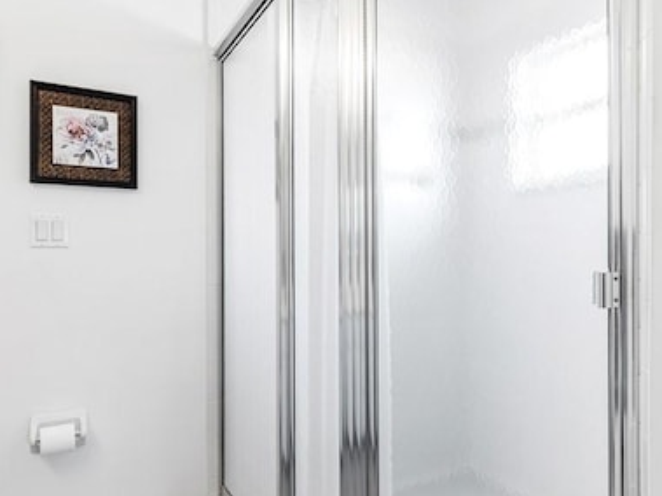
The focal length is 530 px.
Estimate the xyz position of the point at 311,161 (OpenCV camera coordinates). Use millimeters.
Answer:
(-55, -248, 1547)

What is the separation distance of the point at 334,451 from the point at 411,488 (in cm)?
23

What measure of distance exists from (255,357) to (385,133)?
0.87 meters

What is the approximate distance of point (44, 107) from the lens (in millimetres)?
1869

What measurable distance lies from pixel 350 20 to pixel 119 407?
1.57 meters

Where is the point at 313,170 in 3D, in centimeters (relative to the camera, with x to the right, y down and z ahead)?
(-5, -22, 154)

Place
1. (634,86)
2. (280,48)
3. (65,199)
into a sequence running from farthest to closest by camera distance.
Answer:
(65,199) > (280,48) > (634,86)

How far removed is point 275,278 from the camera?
1645 mm

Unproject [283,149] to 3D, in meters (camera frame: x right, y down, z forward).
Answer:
(-0.14, -0.29, 1.58)

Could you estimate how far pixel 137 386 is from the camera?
79.8 inches

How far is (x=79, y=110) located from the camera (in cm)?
193

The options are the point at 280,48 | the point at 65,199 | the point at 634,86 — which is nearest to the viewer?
the point at 634,86

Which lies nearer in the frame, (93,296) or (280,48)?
(280,48)

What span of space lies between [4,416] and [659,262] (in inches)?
78.6

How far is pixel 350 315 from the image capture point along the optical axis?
57.8 inches

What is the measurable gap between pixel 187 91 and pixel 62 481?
1.52 meters

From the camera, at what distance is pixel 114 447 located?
1974 millimetres

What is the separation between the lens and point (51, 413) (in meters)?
1.86

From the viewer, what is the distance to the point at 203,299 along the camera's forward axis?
7.12 feet

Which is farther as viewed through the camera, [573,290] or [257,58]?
[257,58]

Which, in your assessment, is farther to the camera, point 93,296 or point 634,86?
point 93,296

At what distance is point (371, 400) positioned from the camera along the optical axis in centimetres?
145

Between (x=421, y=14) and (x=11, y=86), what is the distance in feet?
4.55
